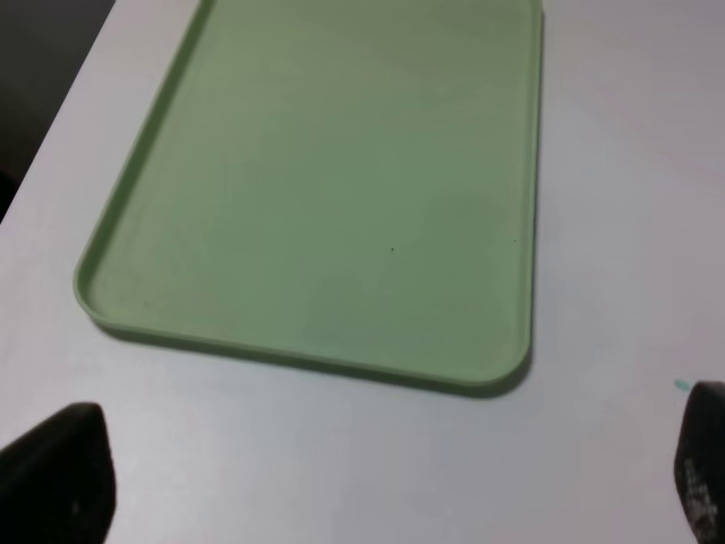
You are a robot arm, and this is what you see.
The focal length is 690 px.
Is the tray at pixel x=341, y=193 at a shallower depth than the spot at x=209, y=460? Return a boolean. False
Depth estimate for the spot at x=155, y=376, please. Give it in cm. Looks like 37.9cm.
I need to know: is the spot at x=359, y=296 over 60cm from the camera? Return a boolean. False
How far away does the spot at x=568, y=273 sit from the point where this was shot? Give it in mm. The depth is 429mm.
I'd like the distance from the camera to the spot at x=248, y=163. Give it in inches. Roughly 18.3in from the viewpoint.
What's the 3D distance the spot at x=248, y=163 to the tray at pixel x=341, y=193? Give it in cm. ~6.7cm
